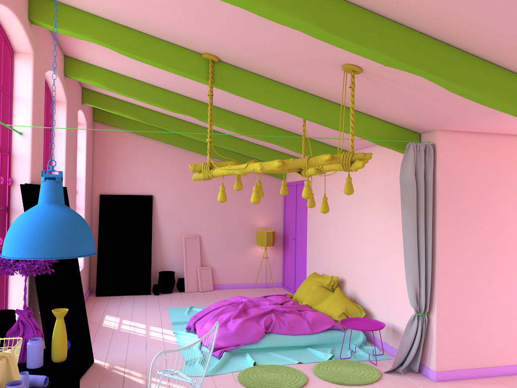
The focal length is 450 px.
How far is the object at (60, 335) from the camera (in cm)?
338.3
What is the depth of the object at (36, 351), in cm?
327.8
